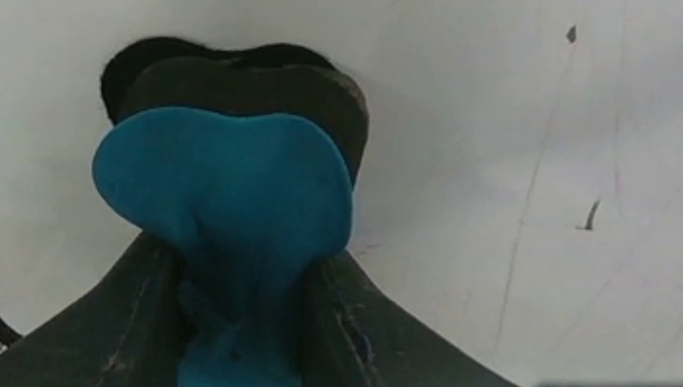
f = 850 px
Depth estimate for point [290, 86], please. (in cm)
roughly 11.9 centimeters
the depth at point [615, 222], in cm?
roughly 14.2 centimeters
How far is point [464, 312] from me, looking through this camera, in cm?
roughly 15.9 centimeters
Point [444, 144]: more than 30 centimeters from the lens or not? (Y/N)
N
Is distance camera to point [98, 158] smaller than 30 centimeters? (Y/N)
Y
